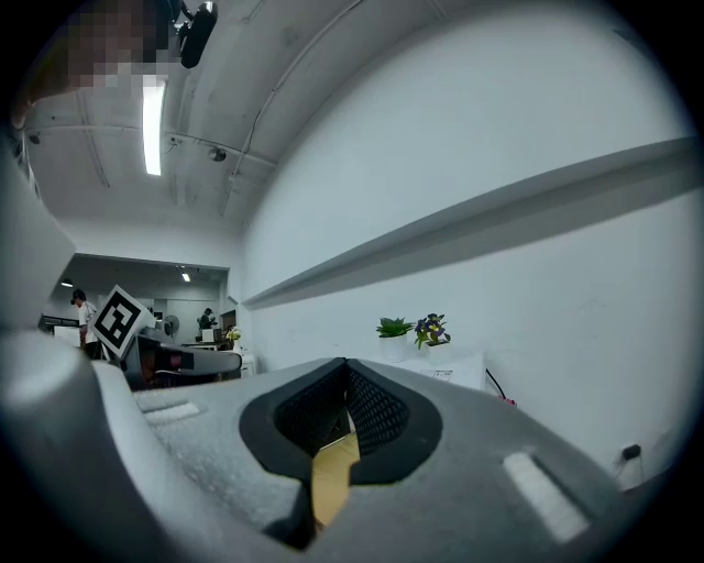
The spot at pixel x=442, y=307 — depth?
The camera is 61.6 cm from the spot at pixel x=442, y=307.
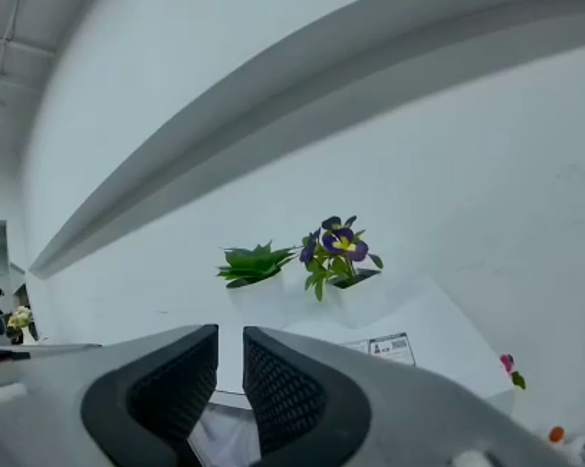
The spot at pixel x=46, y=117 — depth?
The camera is 75.1 cm from the spot at pixel x=46, y=117.
